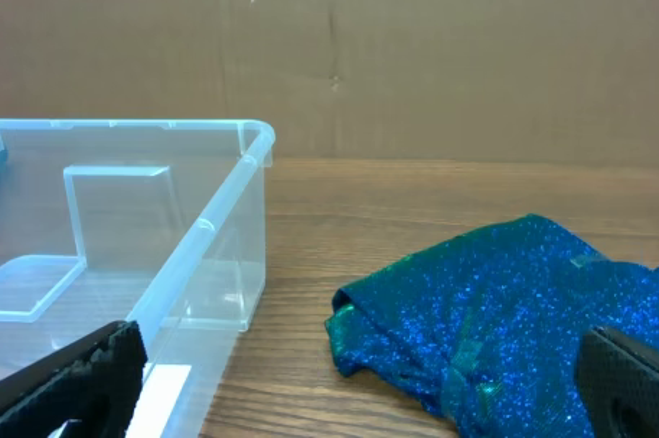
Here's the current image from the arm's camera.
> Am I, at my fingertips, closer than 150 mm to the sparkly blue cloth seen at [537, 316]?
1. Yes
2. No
2.
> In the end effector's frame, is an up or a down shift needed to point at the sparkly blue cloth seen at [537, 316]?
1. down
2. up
1.
